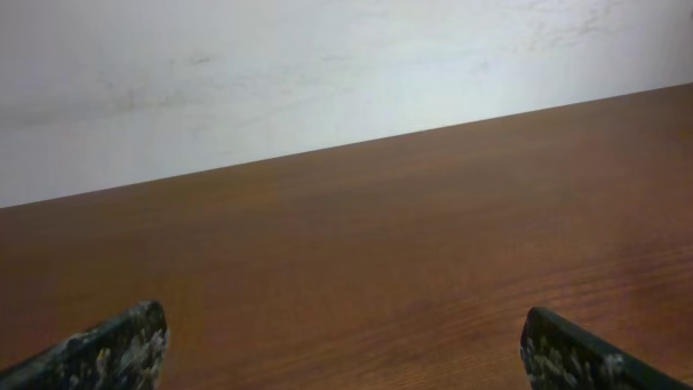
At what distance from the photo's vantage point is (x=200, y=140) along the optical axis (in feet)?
1.921

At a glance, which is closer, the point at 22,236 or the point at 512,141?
the point at 22,236

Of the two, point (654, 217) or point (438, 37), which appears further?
point (438, 37)

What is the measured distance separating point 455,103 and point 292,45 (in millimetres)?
299

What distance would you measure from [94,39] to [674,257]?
71.0cm

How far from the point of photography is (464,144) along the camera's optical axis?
59.4cm

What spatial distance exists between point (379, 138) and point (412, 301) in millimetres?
377

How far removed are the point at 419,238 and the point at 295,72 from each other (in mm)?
330

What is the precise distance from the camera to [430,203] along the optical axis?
457 mm

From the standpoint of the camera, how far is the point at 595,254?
1.146 feet

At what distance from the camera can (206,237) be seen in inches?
17.42

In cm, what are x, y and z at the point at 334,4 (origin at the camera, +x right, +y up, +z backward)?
(-1.7, 27.8, -53.6)

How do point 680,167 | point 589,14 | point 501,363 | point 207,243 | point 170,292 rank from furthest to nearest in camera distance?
point 589,14 → point 680,167 → point 207,243 → point 170,292 → point 501,363

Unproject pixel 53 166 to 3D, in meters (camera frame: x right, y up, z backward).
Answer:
(-0.440, 0.043, -0.557)

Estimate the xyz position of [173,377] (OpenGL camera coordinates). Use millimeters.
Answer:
(-131, -139, -283)

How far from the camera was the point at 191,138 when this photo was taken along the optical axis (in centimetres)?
58.3

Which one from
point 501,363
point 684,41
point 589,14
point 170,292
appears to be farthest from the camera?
point 684,41

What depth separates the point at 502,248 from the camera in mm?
370

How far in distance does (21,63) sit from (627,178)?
31.42 inches

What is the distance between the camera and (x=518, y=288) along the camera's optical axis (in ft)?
1.059

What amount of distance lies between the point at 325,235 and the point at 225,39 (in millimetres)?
323

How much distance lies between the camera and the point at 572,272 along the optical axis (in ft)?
1.090

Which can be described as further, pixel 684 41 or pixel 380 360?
pixel 684 41
